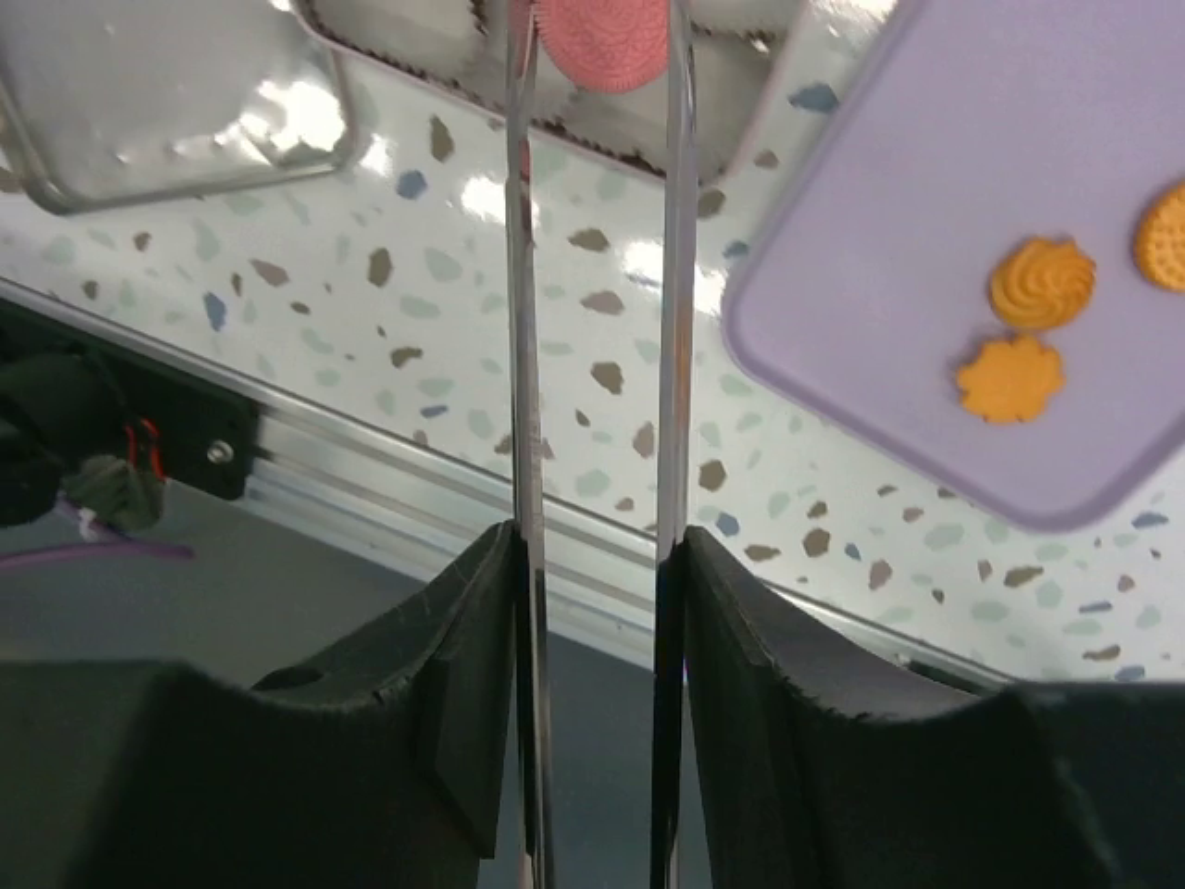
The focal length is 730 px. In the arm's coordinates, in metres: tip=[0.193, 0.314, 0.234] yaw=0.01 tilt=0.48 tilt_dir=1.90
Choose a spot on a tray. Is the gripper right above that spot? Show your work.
Tray: at (926, 167)
Spot straight below the gripper: (678, 302)
Offset right in the picture ~ 0.104 m
Offset up in the picture ~ 0.063 m
Picture right, in the arm's axes = (cos(yaw), sin(yaw)) = (cos(0.01), sin(0.01)) = (1.000, 0.010)
Picture up, in the arm's axes = (-sin(yaw), cos(yaw)) = (-0.010, 1.000)
Move = offset right * picture right + offset up * picture up = 0.104 * (1.000, 0.010) + 0.063 * (-0.010, 1.000) = (0.103, 0.064) m
Goal = tip + move = (0.193, 0.314) + (0.103, 0.064) = (0.296, 0.378) m
Length of the move = sqrt(0.103**2 + 0.064**2) = 0.121 m
Lined up (within 0.02 m)? 0.121 >= 0.02, so no
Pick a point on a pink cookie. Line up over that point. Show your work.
Pink cookie: at (610, 52)
Spot straight below the gripper: (678, 302)
Offset right in the picture ~ -0.012 m
Offset up in the picture ~ 0.096 m
Picture right, in the arm's axes = (cos(yaw), sin(yaw)) = (cos(0.01), sin(0.01)) = (1.000, 0.010)
Picture up, in the arm's axes = (-sin(yaw), cos(yaw)) = (-0.010, 1.000)
Move = offset right * picture right + offset up * picture up = -0.012 * (1.000, 0.010) + 0.096 * (-0.010, 1.000) = (-0.013, 0.096) m
Goal = tip + move = (0.193, 0.314) + (-0.013, 0.096) = (0.180, 0.410) m
Length of the move = sqrt((-0.013)**2 + 0.096**2) = 0.097 m
Already lined up (within 0.02 m)? 0.097 >= 0.02, so no
